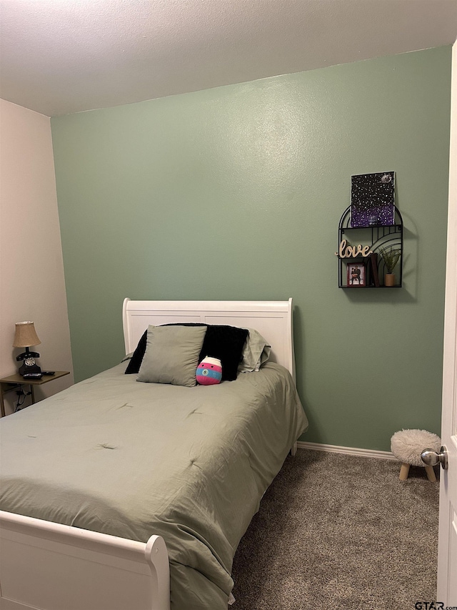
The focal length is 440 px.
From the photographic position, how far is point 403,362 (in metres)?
2.94

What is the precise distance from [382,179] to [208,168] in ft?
4.10

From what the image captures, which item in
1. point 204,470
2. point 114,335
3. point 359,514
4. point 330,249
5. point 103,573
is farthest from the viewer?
point 114,335

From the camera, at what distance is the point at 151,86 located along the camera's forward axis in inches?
123

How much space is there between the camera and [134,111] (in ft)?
11.3

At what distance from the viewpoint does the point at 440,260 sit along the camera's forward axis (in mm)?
2773

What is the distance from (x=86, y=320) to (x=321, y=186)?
89.1 inches

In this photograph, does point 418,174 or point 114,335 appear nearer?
point 418,174

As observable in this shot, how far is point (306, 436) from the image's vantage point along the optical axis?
3.27 meters

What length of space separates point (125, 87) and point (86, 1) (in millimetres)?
1054

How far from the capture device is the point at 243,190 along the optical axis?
3209 mm

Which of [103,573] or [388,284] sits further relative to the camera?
[388,284]

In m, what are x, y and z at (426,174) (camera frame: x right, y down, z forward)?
(1.24, -0.81, 2.76)

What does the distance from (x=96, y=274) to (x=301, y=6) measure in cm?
250

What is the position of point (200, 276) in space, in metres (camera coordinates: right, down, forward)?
(-0.22, -0.22, 3.42)

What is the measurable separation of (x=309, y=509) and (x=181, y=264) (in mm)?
1958

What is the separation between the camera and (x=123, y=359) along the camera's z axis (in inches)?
144

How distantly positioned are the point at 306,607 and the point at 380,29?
2.85 metres

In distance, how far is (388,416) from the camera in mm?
3025

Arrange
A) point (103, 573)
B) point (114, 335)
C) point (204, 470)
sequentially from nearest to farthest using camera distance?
point (103, 573), point (204, 470), point (114, 335)

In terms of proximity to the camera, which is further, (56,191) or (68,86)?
(56,191)

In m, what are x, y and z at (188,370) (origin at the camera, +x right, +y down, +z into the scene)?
(-0.25, 0.41, 2.76)

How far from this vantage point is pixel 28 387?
3.51 meters
